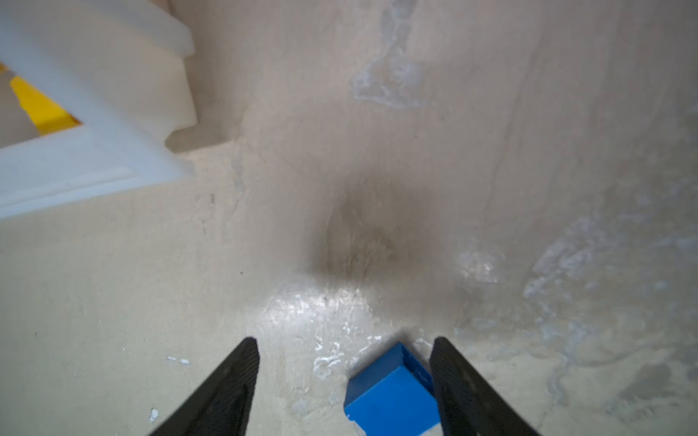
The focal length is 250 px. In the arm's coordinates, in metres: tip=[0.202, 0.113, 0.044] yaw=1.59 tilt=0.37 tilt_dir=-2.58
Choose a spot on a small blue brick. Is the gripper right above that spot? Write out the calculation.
Small blue brick: pixel (391, 406)
Going straight down, the gripper lands at: (355, 307)
Gap right in the picture ≈ 0.019 m
Gap up in the picture ≈ -0.038 m
Picture right, in the arm's axes = (cos(yaw), sin(yaw)) = (cos(1.59), sin(1.59)) = (-0.019, 1.000)
Picture up, in the arm's axes = (-sin(yaw), cos(yaw)) = (-1.000, -0.019)
Move = gap right × picture right + gap up × picture up = 0.019 × (-0.019, 1.000) + (-0.038) × (-1.000, -0.019) = (0.038, 0.020) m
Target = tip + move = (0.202, 0.113) + (0.038, 0.020) = (0.240, 0.133) m
Distance to move = √(0.038² + 0.020²) = 0.043 m
Lined up (within 0.02 m)? 0.043 ≥ 0.02, so no
